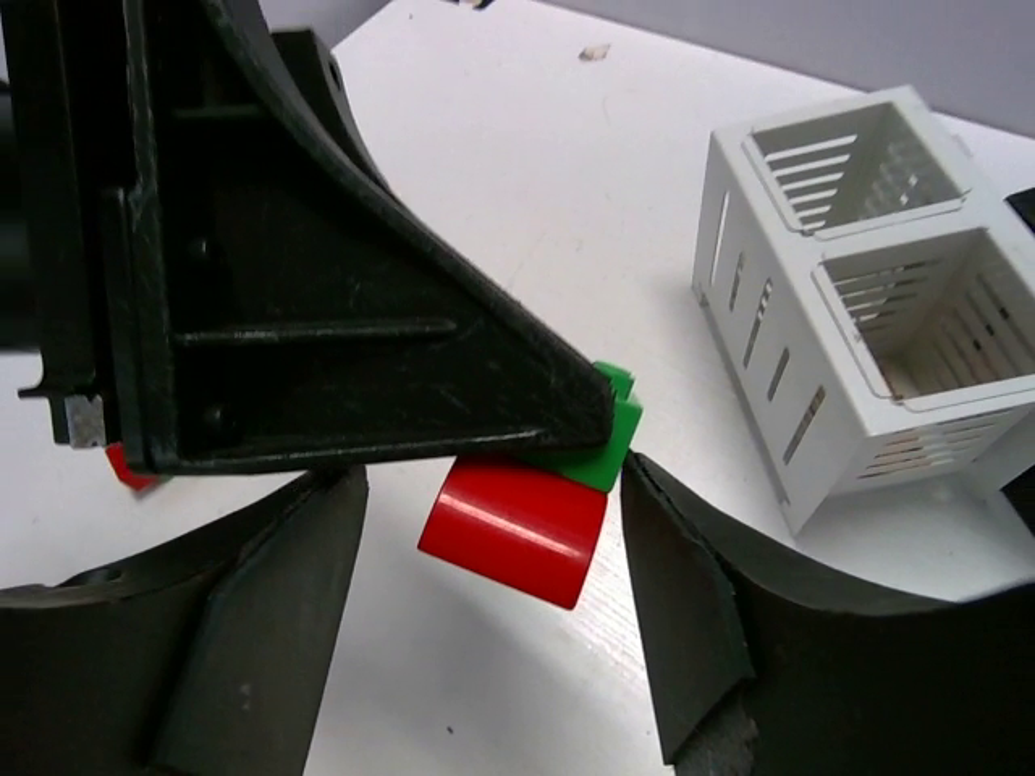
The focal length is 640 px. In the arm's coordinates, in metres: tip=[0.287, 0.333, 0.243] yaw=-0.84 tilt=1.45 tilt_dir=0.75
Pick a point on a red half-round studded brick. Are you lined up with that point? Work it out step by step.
Red half-round studded brick: at (515, 524)
Spot straight below the gripper: (491, 467)
Error right in the image ≈ 0.009 m
Error up in the image ≈ -0.021 m
Image right, in the arm's axes = (cos(yaw), sin(yaw)) = (cos(-0.84), sin(-0.84)) = (0.667, -0.745)
Image up, in the arm's axes = (-sin(yaw), cos(yaw)) = (0.745, 0.667)
Move = error right * image right + error up * image up = 0.009 * (0.667, -0.745) + (-0.021) * (0.745, 0.667) = (-0.010, -0.021) m
Target = tip + move = (0.287, 0.333) + (-0.010, -0.021) = (0.277, 0.312) m
Length of the move = sqrt((-0.010)^2 + (-0.021)^2) = 0.023 m
Lined up (within 0.02 m)? 0.023 >= 0.02, so no
